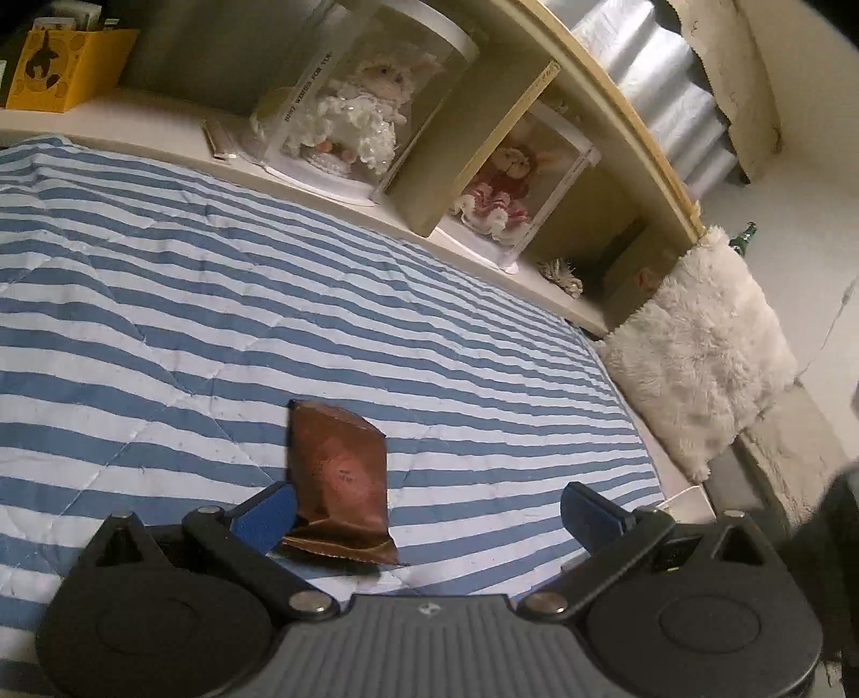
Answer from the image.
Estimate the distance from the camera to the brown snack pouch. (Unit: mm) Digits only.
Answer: 156
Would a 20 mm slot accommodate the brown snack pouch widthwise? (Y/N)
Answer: N
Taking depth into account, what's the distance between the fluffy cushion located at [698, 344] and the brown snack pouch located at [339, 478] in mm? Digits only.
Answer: 645
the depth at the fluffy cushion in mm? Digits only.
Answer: 559
